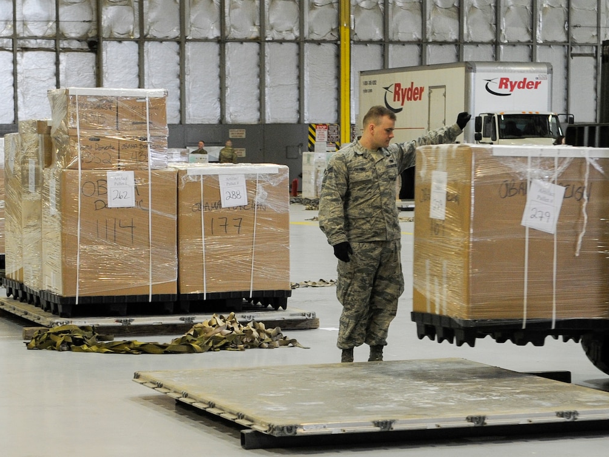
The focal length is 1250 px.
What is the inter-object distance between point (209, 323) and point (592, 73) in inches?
1092

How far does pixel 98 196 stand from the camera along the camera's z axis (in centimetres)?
872

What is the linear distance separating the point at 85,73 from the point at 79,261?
23131 millimetres

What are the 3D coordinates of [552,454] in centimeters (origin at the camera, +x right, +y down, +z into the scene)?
(103, 94, 520)

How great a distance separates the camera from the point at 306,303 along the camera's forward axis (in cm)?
1103

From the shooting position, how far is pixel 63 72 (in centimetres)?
3100

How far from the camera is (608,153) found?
6.25m

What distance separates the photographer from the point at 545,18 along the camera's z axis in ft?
112

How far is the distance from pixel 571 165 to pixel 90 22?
86.1 ft

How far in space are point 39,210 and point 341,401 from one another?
4.29 meters

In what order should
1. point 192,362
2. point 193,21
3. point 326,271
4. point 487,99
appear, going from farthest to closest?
point 193,21 → point 487,99 → point 326,271 → point 192,362

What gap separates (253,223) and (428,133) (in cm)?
262

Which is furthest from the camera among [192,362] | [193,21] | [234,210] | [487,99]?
[193,21]

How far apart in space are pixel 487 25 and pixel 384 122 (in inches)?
1083

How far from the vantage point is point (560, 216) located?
617 cm

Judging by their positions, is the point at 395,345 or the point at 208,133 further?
the point at 208,133

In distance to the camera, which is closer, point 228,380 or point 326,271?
point 228,380

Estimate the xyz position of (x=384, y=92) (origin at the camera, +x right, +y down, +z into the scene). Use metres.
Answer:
(1.79, -3.05, 28.06)

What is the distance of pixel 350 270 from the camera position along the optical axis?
7025mm

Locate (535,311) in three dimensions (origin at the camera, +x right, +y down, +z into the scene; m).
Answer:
(1.14, 0.41, 6.16)

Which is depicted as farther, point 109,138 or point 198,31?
point 198,31

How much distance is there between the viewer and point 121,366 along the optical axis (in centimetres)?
763

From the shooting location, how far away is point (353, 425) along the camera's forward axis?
17.0ft
